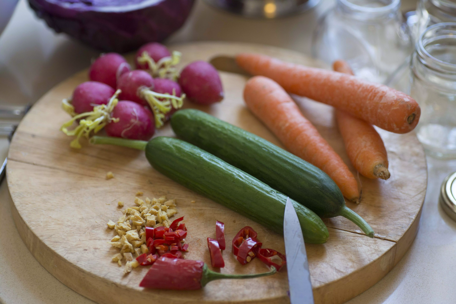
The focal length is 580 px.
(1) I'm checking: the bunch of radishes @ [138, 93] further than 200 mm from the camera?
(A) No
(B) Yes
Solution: (B)
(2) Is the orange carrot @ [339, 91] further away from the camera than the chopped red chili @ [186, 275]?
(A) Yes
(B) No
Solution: (A)
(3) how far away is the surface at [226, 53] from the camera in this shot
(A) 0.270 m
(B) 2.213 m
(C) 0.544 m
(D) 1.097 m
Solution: (C)
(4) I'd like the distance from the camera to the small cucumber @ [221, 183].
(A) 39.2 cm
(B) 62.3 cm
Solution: (A)
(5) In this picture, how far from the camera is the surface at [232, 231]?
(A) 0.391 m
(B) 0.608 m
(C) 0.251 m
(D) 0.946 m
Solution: (A)
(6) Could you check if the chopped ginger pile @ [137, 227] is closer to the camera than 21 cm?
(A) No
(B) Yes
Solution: (A)
